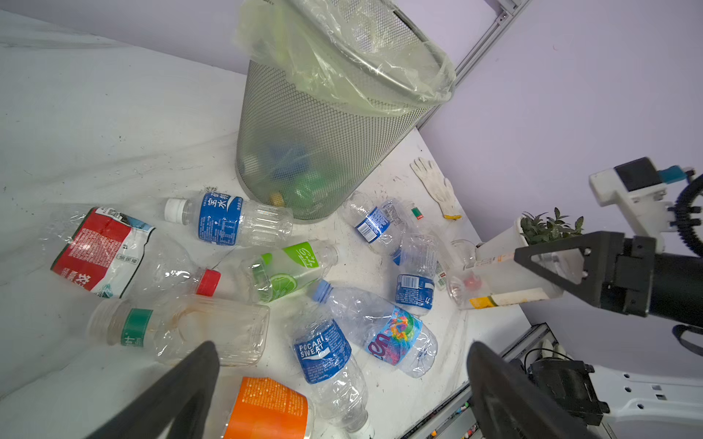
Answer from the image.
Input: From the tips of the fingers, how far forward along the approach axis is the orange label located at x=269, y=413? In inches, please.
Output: 3.0
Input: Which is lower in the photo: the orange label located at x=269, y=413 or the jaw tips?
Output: the orange label located at x=269, y=413
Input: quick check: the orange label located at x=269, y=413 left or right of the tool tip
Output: left
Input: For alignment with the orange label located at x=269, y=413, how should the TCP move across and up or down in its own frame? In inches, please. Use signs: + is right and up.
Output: [-2.9, -7.4]
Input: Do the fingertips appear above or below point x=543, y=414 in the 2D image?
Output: above
